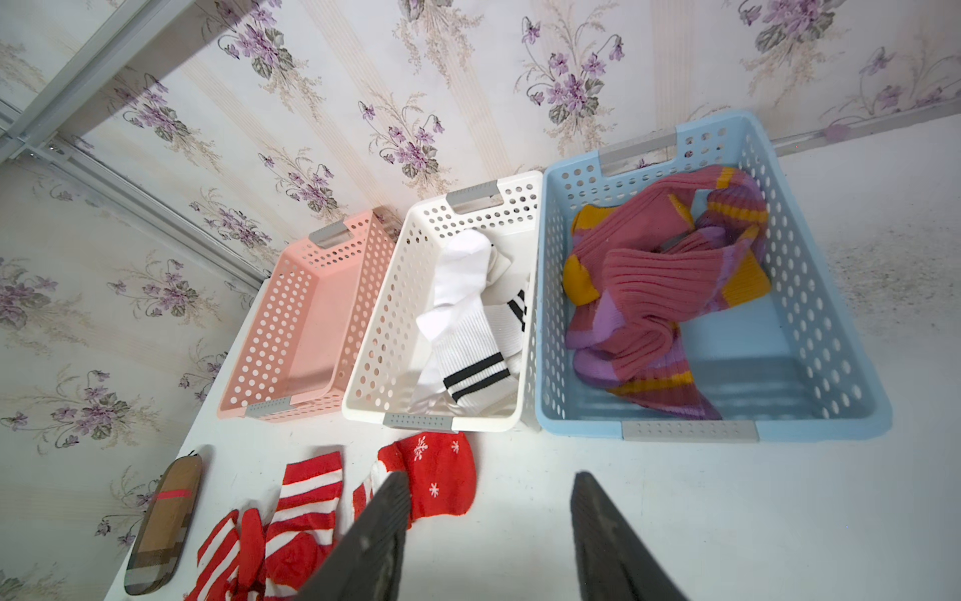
Question: Which way must the pink basket at <271, 408> move to be centred horizontally in the photo, right or left?
Answer: right

Question: With the gripper held still, would the blue basket at <689, 430> need to move right to line up with it?
Answer: no

Question: If the gripper's fingertips can travel only 10 centimeters, is the white basket at <417, 421> within reach?
Answer: no

